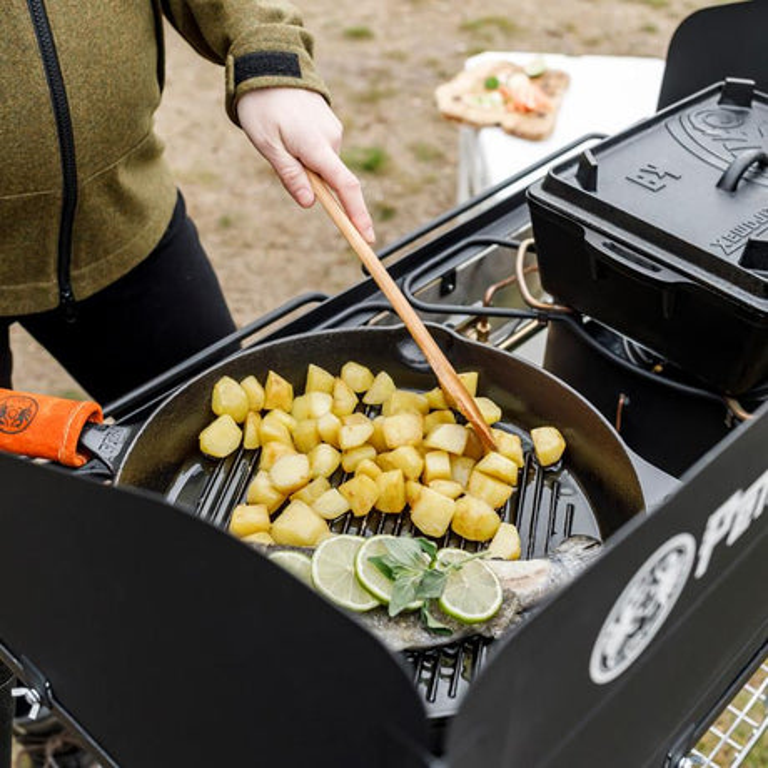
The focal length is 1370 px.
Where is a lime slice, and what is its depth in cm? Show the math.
Position in the image: (341, 573)
Endpoints: (328, 540), (356, 610)
Size in the image = √((356 - 328)² + (610 - 540)²) = 75 px
True size ≈ 5.0 cm
Depth = focal length · true size / size in the image = 1370 · 5.0 / 75 = 91.3 cm
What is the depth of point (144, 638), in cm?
74.7
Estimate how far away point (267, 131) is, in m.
1.04
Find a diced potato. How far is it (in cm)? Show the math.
Position in the image: (299, 526)
Endpoints: (272, 525), (329, 530)
Size in the image = √((329 - 272)² + (530 - 525)²) = 57 px
True size ≈ 4.0 cm
Depth = focal length · true size / size in the image = 1370 · 4.0 / 57 = 96.1 cm
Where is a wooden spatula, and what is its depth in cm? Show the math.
Position in the image: (406, 313)
Endpoints: (306, 169), (493, 449)
Size in the image = √((493 - 306)² + (449 - 169)²) = 337 px
True size ≈ 24.8 cm
Depth = focal length · true size / size in the image = 1370 · 24.8 / 337 = 100.8 cm
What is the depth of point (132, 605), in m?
0.74
